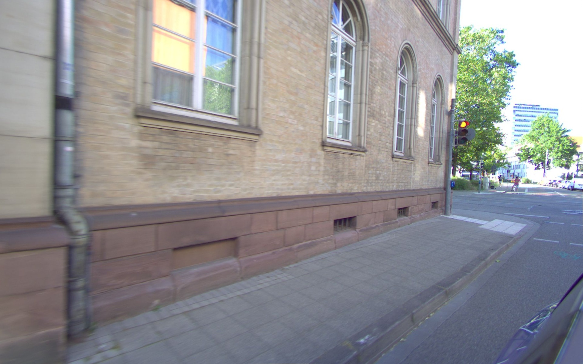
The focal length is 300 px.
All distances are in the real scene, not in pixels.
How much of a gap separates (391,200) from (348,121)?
2.24m

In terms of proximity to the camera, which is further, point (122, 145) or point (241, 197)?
point (241, 197)

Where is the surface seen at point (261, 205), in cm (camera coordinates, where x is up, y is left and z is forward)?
(-33, 33, 386)

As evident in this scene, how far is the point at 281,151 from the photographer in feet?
13.8

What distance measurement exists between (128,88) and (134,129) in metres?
0.35

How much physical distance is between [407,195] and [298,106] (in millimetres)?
4740

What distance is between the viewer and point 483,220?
9.70 meters

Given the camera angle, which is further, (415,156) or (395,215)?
(415,156)

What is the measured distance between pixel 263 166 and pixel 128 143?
169 centimetres

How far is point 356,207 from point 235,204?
2.95 metres

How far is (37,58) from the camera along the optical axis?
6.21 ft

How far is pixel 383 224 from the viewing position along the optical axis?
6.75 m

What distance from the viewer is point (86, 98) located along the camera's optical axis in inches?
95.5

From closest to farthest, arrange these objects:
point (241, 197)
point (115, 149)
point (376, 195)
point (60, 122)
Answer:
1. point (60, 122)
2. point (115, 149)
3. point (241, 197)
4. point (376, 195)

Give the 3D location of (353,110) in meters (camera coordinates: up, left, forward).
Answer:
(1.33, -1.34, 6.13)

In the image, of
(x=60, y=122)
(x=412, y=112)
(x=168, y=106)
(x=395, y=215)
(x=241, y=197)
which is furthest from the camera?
(x=412, y=112)

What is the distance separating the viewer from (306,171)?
4676mm

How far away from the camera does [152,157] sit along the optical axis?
2851 mm

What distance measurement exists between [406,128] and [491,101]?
2510 centimetres

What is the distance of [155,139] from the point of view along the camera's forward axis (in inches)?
113

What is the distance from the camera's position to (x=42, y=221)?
1.93 m

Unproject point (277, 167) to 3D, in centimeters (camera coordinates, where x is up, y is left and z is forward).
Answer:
(15, 14, 421)
